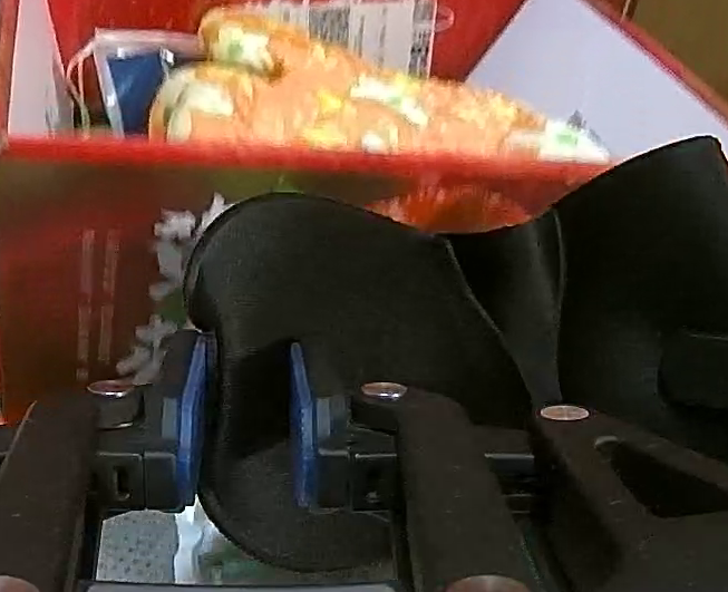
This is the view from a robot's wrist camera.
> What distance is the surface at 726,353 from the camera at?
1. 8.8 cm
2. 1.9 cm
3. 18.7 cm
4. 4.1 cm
3
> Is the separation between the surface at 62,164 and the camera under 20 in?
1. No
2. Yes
2
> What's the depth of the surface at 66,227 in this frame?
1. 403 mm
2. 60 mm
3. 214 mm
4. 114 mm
3
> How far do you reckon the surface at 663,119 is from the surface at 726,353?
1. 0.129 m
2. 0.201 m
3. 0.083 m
2
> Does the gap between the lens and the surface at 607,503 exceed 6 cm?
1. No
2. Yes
2
